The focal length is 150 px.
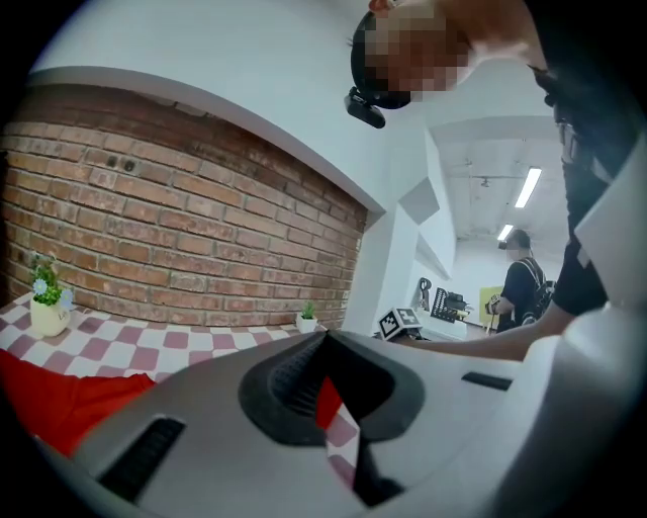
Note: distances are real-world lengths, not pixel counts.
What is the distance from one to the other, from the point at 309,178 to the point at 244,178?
0.915ft

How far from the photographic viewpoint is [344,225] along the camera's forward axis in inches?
31.18

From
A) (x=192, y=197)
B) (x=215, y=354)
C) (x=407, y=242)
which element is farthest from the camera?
(x=407, y=242)

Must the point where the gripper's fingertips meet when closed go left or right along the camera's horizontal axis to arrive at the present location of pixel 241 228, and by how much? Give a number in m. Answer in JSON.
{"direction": "left", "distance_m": 0.286}

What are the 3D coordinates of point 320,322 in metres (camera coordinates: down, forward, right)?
(0.338, 0.773, -0.015)

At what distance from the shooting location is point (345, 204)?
78.0cm

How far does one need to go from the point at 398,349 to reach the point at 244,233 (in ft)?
1.746

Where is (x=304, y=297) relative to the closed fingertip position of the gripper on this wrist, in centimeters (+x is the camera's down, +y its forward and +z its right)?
(12.9, 57.6, -9.5)

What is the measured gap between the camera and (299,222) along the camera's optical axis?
2.032ft

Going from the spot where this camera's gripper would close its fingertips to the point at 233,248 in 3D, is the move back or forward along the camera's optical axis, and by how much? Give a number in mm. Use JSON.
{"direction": "forward", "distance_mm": 354}

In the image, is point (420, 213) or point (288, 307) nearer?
point (288, 307)

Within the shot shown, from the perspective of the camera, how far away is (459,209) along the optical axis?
9.690 ft

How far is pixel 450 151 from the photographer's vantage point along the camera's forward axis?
1.583 m

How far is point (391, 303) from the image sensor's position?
861 mm

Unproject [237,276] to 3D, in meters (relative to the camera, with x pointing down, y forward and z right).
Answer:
(0.063, 0.483, -0.298)

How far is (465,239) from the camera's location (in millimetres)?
4237

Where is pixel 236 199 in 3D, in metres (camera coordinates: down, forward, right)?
(-0.193, 0.447, -0.289)

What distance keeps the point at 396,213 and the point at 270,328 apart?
2.746ft

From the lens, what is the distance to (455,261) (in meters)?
4.418

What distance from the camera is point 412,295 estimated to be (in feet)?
5.829

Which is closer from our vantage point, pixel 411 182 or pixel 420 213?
pixel 411 182

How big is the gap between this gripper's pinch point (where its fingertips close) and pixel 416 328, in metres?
0.323

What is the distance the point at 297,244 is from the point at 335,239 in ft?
0.714

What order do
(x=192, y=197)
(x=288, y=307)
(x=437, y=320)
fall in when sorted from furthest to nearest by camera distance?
1. (x=437, y=320)
2. (x=288, y=307)
3. (x=192, y=197)

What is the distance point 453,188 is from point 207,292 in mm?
3819

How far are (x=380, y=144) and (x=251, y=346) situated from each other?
1.109 metres

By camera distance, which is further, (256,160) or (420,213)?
(420,213)
